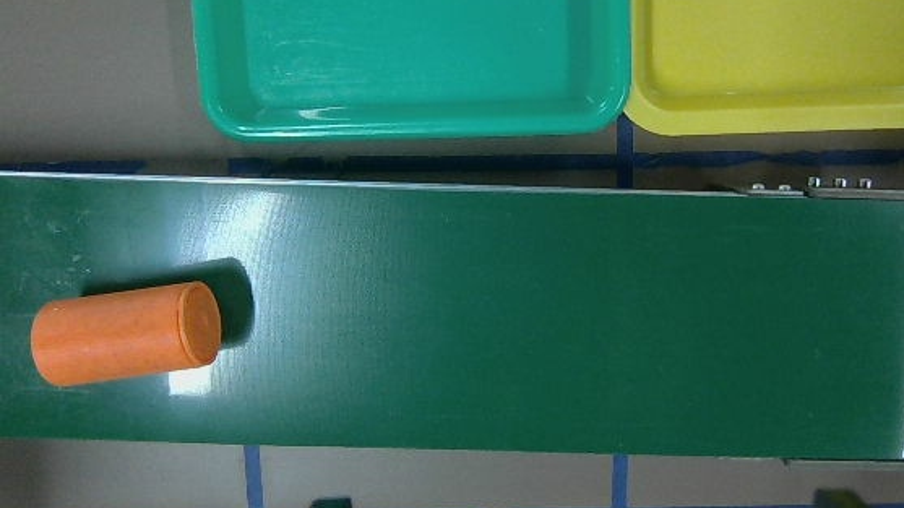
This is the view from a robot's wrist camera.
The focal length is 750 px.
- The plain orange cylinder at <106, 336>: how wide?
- About 43 millimetres.
